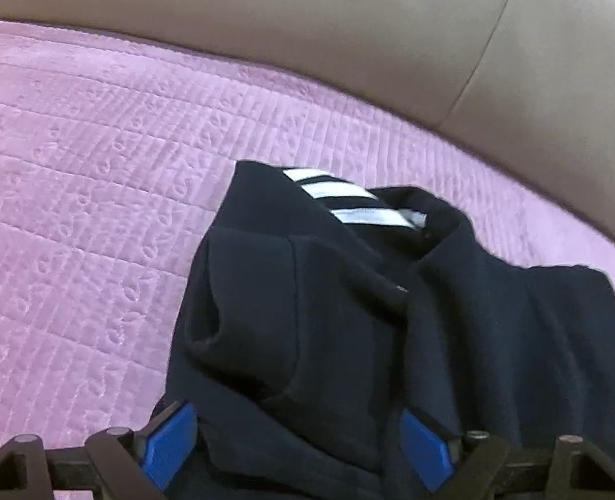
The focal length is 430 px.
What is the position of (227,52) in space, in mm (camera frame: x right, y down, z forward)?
(-92, -233, 452)

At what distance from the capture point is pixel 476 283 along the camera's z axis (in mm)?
261

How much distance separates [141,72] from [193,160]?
15.8 cm

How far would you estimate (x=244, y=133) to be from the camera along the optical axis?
0.39 m

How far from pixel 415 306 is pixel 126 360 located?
0.599ft

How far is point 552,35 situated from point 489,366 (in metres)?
0.39

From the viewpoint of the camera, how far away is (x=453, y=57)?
0.42 m

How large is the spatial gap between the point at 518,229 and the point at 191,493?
0.42 m

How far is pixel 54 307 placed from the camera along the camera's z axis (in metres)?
0.23

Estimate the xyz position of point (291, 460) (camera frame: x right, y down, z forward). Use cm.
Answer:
(-0.8, 10.6, 19.5)

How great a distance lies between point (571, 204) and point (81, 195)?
585 millimetres

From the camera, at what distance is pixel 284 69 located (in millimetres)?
468

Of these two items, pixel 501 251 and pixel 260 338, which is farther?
pixel 501 251

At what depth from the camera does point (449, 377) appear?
0.24 m

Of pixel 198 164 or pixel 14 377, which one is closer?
pixel 14 377

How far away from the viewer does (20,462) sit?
70 mm

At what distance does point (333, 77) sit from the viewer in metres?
0.46

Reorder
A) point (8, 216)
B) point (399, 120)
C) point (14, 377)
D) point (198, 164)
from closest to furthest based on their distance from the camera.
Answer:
point (14, 377)
point (8, 216)
point (198, 164)
point (399, 120)

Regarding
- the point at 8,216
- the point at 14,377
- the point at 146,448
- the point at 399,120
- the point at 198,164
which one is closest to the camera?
the point at 146,448

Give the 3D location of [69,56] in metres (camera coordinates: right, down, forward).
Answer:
(-0.273, -0.235, 0.400)

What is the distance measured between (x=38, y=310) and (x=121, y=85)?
0.27m

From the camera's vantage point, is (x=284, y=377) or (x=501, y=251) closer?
(x=284, y=377)

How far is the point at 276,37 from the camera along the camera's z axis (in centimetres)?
43.2
